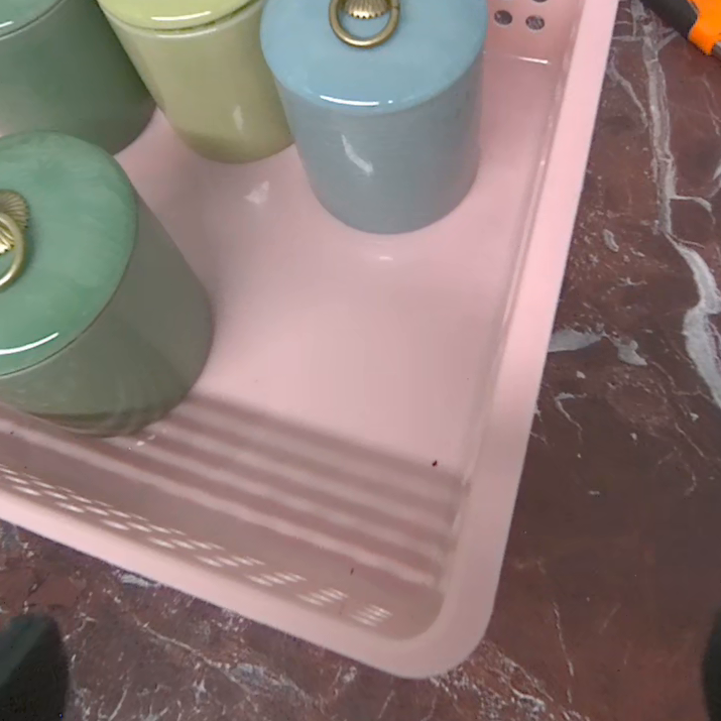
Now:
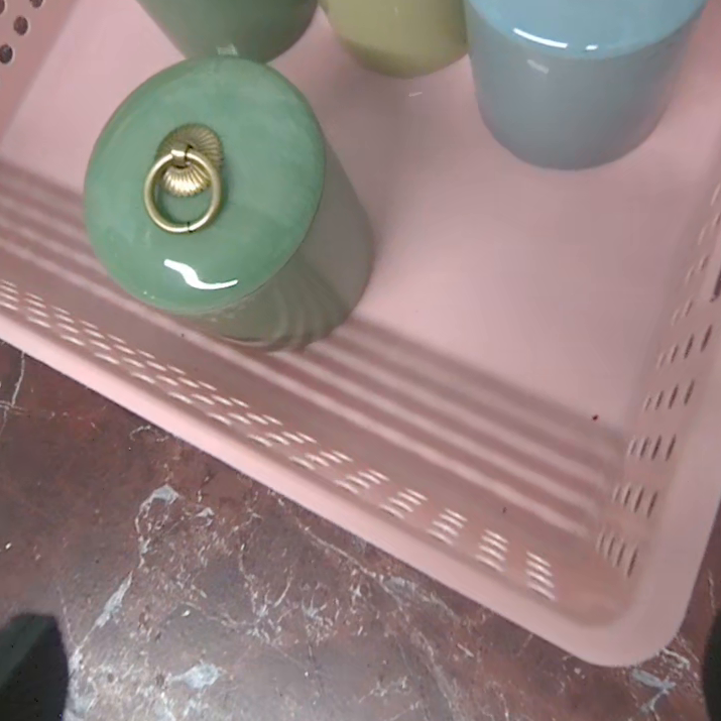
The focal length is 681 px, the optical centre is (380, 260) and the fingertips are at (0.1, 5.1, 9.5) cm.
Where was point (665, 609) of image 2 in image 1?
[471, 614]
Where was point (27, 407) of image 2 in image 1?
out of view
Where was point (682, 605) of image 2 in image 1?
[487, 609]
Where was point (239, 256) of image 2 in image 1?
[43, 315]
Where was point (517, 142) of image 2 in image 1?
[344, 212]
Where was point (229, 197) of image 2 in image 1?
[33, 256]
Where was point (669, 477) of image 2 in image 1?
[471, 481]
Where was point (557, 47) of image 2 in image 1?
[352, 106]
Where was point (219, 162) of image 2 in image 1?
[24, 223]
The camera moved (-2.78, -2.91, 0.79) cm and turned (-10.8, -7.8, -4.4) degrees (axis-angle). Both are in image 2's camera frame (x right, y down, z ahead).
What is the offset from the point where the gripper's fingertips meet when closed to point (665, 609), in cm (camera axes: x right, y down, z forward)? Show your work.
In image 1: (471, 614)
Lens distortion: small
With the camera's turn undone = (471, 614) rotated by (10.8, 7.8, 4.4) degrees = (536, 479)
Disparity in y = 479 - 609 = -130 px
Pixels from centre = 479 - 260 = 219 px
Depth = (focal length * move down - pixels from centre * move ahead) / disparity = (681 * (-2.91) - 219 * 0.79) / (-130) = (-1981.71 - 173.01) / (-130) = -2154.72 / (-130) = 16.6 cm
Right of the camera ≈ 6.9 cm
Down from the camera ≈ 7.9 cm
From the fingertips = (right, down, depth) - fingertips = (6.9, 7.9, 16.6) - (0.1, 5.1, 9.5) = (6.8, 2.8, 7.1) cm
Between the fingers? no
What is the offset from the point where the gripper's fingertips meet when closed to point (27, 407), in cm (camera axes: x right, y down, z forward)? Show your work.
In image 1: out of view, so can't triangulate
Depth by eye ≈ 29.9 cm
Right of the camera ≈ -15.5 cm
Down from the camera ≈ 6.1 cm
From the fingertips = (right, down, depth) - fingertips = (-15.5, 6.1, 29.9) - (0.1, 5.1, 9.5) = (-15.6, 1.0, 20.4) cm
Between the fingers? no
